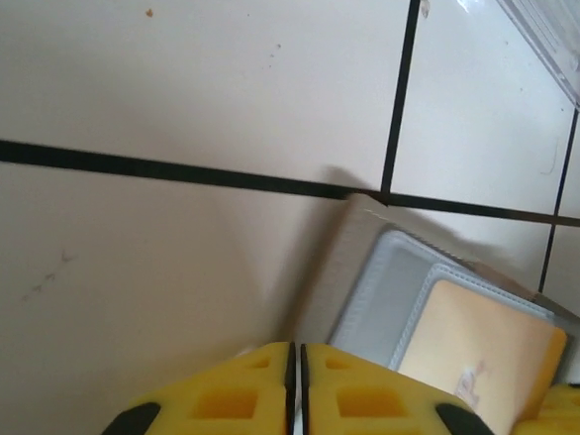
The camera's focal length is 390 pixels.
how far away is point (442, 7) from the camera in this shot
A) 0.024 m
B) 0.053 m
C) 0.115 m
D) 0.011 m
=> C) 0.115 m
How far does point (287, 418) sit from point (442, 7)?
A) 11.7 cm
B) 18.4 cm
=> A) 11.7 cm
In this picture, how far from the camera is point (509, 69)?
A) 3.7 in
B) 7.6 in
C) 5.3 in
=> C) 5.3 in
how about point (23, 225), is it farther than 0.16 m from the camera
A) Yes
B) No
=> B) No
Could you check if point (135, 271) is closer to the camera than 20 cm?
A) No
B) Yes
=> B) Yes
